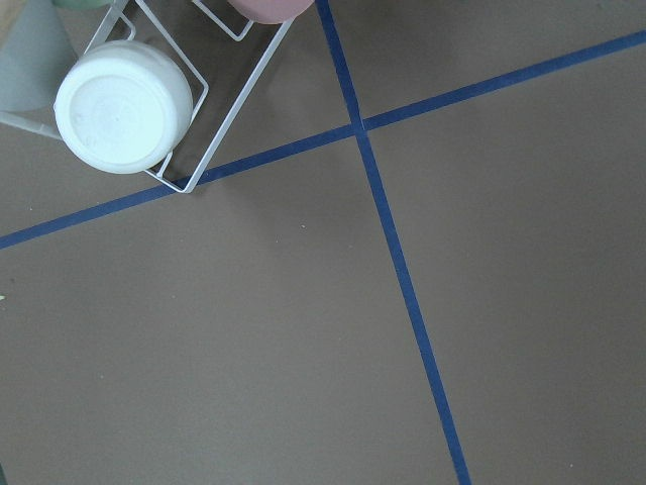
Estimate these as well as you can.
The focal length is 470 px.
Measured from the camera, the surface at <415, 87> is 37.7 centimeters away.
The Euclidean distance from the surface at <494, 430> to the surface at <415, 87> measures 29.1 centimeters.
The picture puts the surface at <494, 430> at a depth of 39.2 centimeters.
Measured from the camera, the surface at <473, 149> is 37.7 centimeters away.
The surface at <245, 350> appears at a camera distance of 40.3 centimeters.
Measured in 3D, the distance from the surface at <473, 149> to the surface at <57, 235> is 36.1 centimeters.
